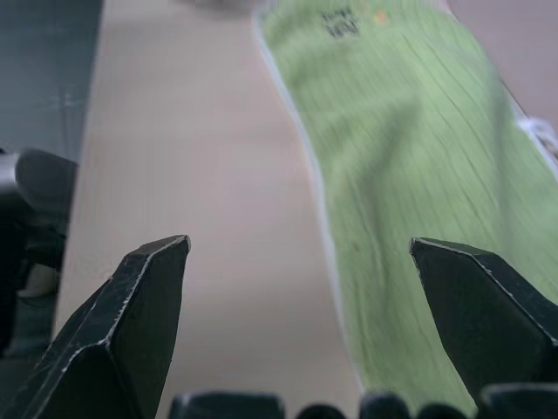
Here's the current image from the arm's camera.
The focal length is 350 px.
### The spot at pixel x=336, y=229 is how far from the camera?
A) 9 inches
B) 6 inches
A) 9 inches

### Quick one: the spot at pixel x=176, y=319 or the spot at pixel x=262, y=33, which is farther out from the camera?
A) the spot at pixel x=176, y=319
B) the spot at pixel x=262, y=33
B) the spot at pixel x=262, y=33

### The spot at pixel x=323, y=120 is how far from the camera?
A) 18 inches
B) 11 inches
B) 11 inches

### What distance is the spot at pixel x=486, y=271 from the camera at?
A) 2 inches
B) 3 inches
B) 3 inches

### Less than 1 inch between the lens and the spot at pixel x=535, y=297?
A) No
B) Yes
A) No

